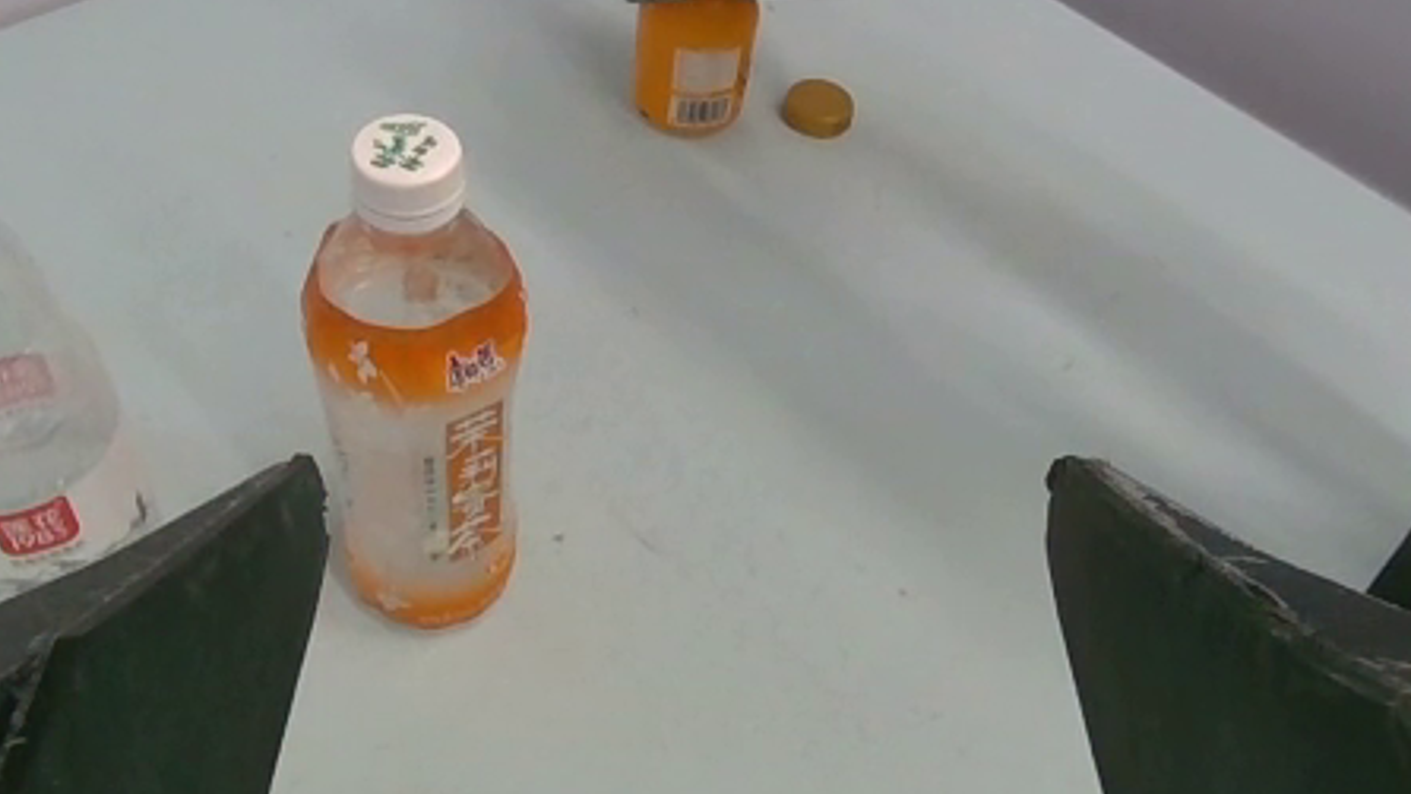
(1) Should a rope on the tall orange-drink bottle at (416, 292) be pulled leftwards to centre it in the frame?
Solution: no
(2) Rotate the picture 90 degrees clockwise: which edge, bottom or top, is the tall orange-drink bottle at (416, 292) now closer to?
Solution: top
